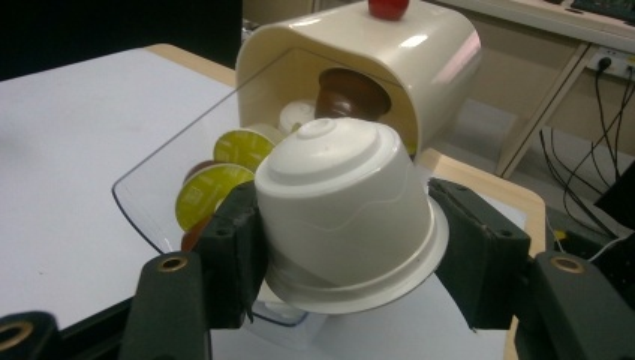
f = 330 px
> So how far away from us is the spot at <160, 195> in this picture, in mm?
184 millimeters, roughly.
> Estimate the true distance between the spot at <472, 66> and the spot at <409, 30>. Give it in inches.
Roughly 2.7 inches.
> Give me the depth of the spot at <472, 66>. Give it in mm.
232 millimeters or so.
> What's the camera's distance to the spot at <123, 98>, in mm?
Depth: 482 millimeters.
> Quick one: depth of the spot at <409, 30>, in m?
That's 0.195 meters.
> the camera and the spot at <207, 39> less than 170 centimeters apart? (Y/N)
Y
